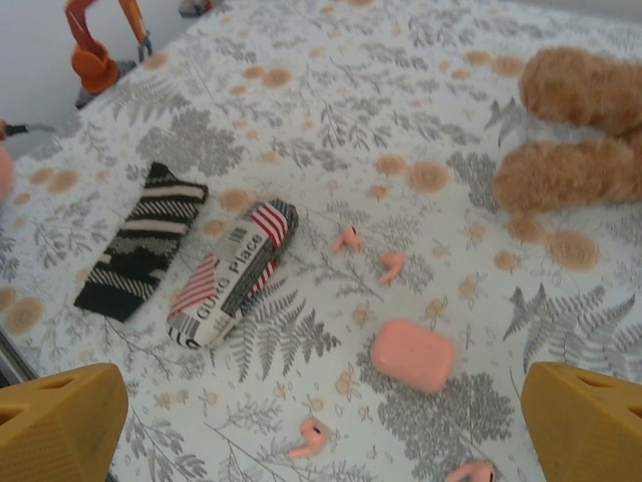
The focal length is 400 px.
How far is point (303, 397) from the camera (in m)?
0.315
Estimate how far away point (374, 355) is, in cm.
30.7
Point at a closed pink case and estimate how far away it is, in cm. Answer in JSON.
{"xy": [411, 353], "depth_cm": 29.8}
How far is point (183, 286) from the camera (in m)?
0.387
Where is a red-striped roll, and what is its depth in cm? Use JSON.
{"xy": [233, 274], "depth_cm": 34.4}
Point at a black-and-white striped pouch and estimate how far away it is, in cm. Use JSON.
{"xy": [143, 242], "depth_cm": 40.7}
